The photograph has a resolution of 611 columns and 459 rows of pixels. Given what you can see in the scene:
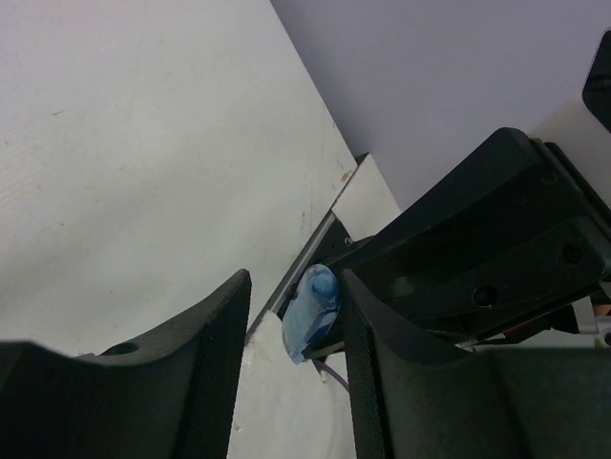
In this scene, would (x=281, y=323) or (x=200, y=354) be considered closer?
(x=200, y=354)

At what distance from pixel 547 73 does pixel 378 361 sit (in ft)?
2.000

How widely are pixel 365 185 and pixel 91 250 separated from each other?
0.474m

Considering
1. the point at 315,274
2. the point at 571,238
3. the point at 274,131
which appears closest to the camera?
the point at 571,238

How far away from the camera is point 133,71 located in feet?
1.193

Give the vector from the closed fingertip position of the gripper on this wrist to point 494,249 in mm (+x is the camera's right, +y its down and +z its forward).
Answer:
(85, -17, 8)

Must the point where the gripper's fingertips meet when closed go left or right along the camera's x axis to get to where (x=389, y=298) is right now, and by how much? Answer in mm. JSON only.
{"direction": "right", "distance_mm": 42}

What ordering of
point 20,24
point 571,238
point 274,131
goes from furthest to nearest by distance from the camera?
point 274,131, point 20,24, point 571,238

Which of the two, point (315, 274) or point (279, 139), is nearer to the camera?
point (315, 274)

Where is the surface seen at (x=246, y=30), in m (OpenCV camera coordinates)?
(-0.090, -0.280, 0.512)

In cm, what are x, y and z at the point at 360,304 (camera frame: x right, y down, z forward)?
(1.4, 2.0, 10.4)

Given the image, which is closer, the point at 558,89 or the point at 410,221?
the point at 410,221

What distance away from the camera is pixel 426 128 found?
0.635 m

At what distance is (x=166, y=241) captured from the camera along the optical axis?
356 millimetres

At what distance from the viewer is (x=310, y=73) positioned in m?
0.652

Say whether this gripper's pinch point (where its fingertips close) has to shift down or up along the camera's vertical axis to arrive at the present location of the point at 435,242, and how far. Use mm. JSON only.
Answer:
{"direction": "up", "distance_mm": 20}

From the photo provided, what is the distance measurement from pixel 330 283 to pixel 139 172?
266 millimetres

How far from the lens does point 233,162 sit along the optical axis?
0.445m

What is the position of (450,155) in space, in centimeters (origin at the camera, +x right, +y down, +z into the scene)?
(24.2, -13.4, 64.8)

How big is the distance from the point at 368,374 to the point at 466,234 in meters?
0.123

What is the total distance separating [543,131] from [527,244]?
0.056 metres

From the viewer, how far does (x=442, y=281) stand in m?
0.162

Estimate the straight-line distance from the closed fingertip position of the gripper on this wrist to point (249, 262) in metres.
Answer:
0.293

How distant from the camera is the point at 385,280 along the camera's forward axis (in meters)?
0.168

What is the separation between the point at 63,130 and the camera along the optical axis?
0.995ft

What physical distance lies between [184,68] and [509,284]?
40.6 cm

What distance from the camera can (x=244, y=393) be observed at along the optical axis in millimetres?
383
